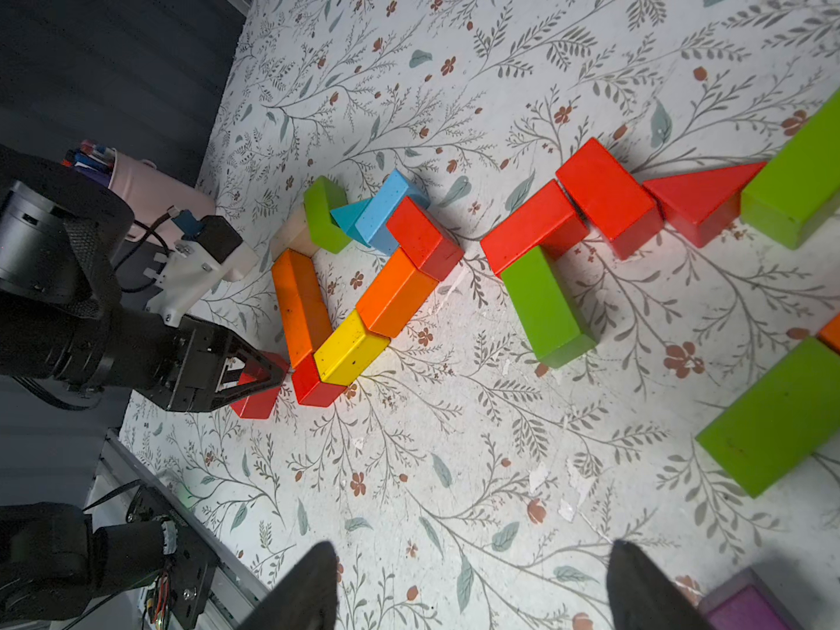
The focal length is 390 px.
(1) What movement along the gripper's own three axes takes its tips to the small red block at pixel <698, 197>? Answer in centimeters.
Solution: right: 10.7, up: 6.1, forward: 14.1
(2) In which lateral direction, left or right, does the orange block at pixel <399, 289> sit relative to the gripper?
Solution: left
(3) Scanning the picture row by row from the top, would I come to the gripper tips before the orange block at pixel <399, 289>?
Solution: no
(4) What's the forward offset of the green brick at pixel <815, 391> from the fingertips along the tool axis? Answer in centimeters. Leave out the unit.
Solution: 6.9
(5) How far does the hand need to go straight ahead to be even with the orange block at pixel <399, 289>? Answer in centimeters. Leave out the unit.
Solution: 21.4
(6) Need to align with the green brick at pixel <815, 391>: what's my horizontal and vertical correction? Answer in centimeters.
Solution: right: 13.3, up: 0.2
